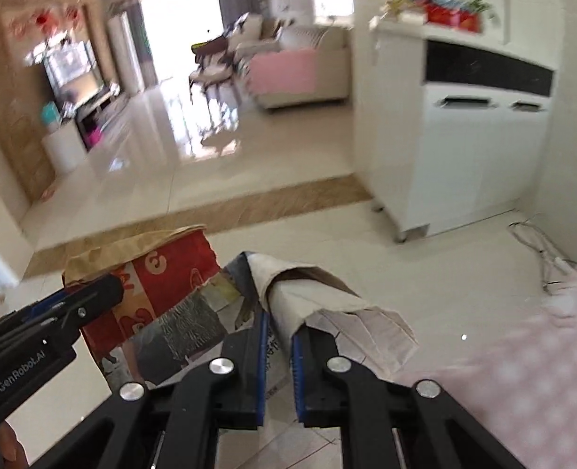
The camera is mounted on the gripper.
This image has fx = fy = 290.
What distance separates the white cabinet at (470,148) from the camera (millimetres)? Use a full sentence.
The camera sees the white cabinet at (470,148) at a depth of 913 millimetres.
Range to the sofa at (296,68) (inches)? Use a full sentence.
The sofa at (296,68) is at a depth of 85.5 inches.
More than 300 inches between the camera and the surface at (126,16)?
no
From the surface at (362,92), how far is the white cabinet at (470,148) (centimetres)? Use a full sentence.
distance from the surface at (362,92) to the white cabinet at (470,148) is roughly 54.5 centimetres
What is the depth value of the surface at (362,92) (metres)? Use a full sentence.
The estimated depth of the surface at (362,92) from the camera is 1.177 metres.
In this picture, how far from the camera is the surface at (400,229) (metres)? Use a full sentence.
The surface at (400,229) sits 1.147 metres from the camera.
